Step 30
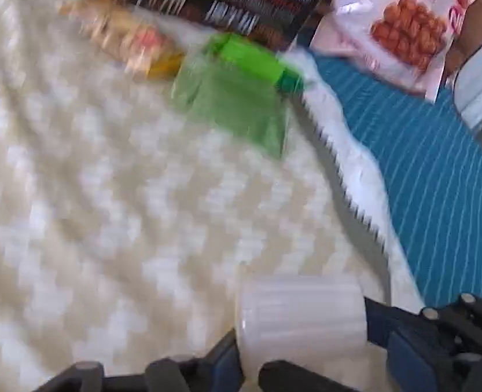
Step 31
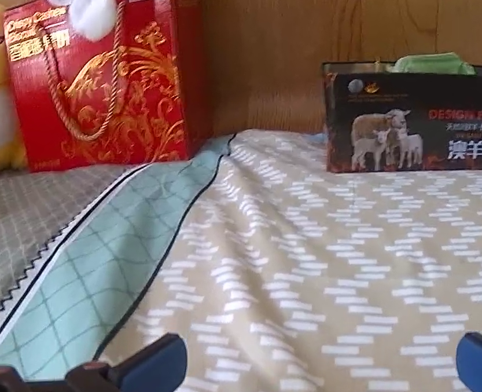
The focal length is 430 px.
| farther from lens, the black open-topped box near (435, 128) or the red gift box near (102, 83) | the red gift box |
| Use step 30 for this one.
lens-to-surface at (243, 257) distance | 21.0cm |
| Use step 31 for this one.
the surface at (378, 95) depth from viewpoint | 32.2cm |
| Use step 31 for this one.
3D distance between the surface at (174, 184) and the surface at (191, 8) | 19.4cm |
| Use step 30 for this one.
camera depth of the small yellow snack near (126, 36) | 26.0cm |
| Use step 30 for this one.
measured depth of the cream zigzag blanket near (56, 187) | 18.2cm |
